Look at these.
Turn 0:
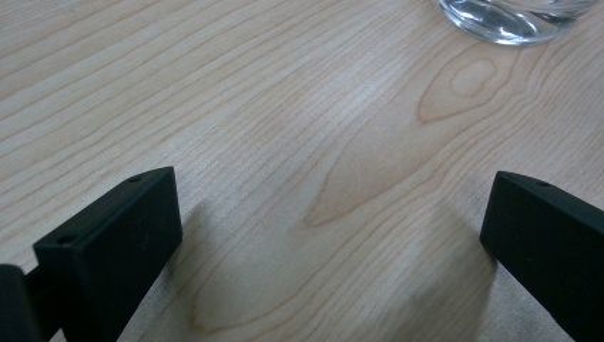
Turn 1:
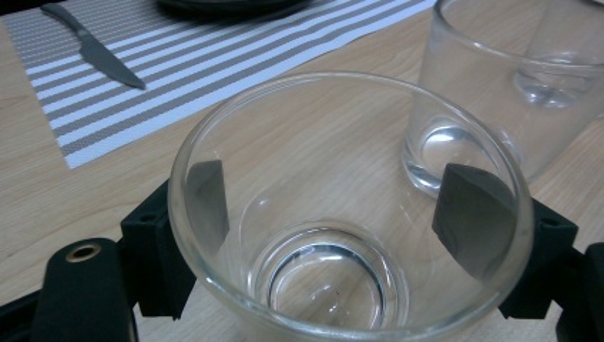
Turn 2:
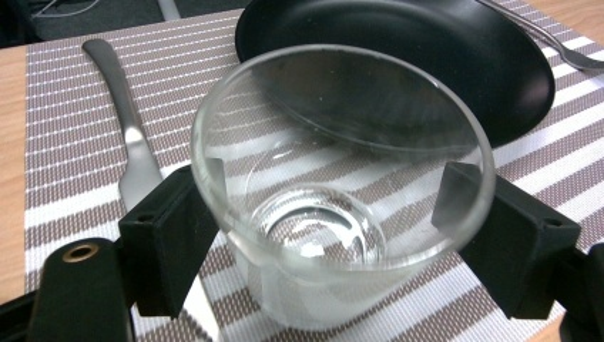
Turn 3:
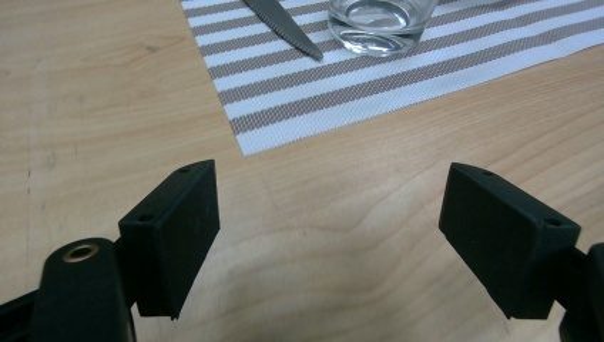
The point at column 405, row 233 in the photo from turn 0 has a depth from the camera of ten centimetres.
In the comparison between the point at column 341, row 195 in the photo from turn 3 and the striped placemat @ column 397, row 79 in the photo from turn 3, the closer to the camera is the point at column 341, row 195 in the photo from turn 3.
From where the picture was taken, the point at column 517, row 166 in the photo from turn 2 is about nineteen centimetres away.
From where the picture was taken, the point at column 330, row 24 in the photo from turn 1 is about thirty-one centimetres away.
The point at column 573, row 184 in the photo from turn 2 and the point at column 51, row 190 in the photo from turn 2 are twenty-nine centimetres apart.
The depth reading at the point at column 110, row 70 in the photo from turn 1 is twenty-five centimetres.
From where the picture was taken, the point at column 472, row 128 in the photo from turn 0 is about eleven centimetres away.
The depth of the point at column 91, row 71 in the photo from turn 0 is twelve centimetres.
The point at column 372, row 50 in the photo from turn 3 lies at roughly twenty centimetres from the camera.
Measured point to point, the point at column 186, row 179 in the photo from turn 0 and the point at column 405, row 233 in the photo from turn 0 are seven centimetres apart.
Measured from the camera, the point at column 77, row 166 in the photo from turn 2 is seventeen centimetres away.
